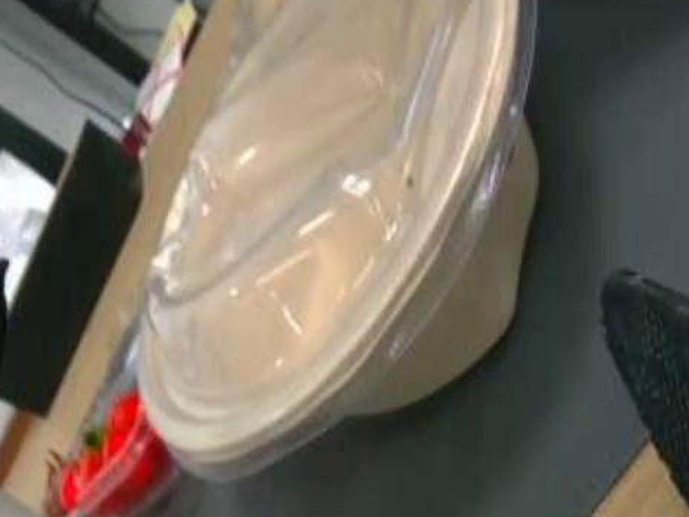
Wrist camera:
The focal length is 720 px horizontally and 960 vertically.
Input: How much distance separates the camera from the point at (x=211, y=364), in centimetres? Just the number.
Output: 22.7
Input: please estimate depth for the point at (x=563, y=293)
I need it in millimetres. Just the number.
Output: 212
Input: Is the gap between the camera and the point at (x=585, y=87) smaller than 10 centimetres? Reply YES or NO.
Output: NO
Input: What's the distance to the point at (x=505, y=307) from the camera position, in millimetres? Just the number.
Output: 215
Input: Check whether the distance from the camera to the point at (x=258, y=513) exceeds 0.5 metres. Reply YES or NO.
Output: NO
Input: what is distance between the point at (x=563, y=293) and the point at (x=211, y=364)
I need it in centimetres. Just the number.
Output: 10.6
